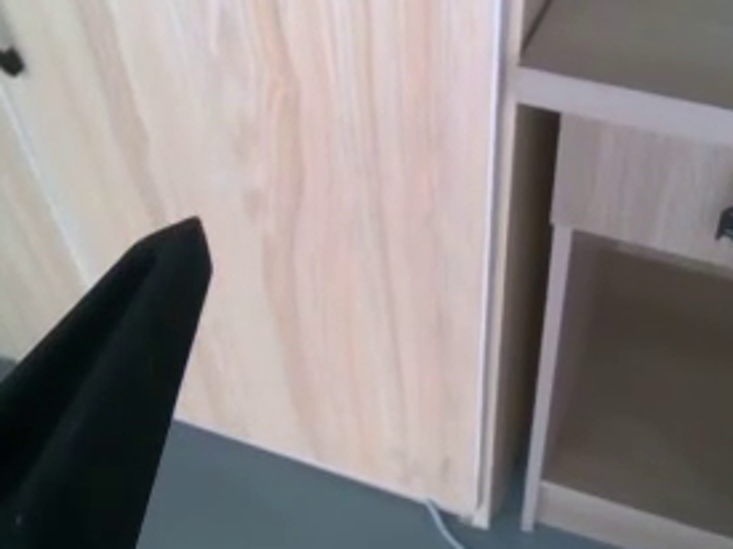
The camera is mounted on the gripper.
Q1. Find the real distance, not the image one, between the point at (689, 379) and the point at (403, 387). Report lengths in millimetres.
A1. 392 mm

Q2. Depth to the point at (443, 75), please. Report lengths in millimetres.
A2. 582 mm

Q3. what depth is the point at (107, 355) at
Report lengths in millimetres.
A3. 104 mm

Q4. Could you estimate how far the point at (366, 267) is from the camera, in millimetres?
A4. 758 mm

